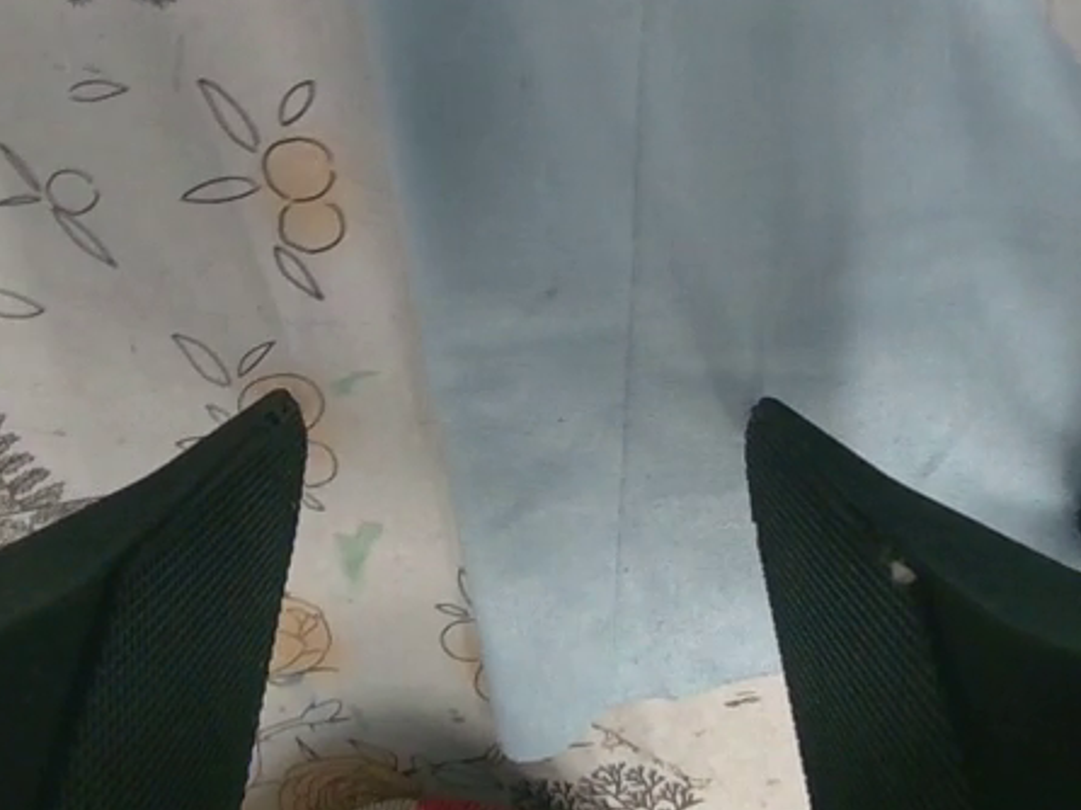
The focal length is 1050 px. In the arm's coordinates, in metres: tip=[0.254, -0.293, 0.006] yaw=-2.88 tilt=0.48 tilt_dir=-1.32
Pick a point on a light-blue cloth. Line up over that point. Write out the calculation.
Light-blue cloth: at (769, 168)
Where the gripper would land: (528, 406)
Error right in the image ≈ 0.033 m
Error up in the image ≈ 0.037 m
Image right, in the arm's axes = (cos(yaw), sin(yaw)) = (cos(-2.88), sin(-2.88)) = (-0.966, -0.259)
Image up, in the arm's axes = (-sin(yaw), cos(yaw)) = (0.259, -0.966)
Move = error right × image right + error up × image up = 0.033 × (-0.966, -0.259) + 0.037 × (0.259, -0.966) = (-0.022, -0.044) m
Target = tip + move = (0.254, -0.293) + (-0.022, -0.044) = (0.232, -0.337) m
Length of the move = √((-0.022)² + (-0.044)²) = 0.049 m
Lined up already (within 0.02 m)? 0.049 ≥ 0.02, so no
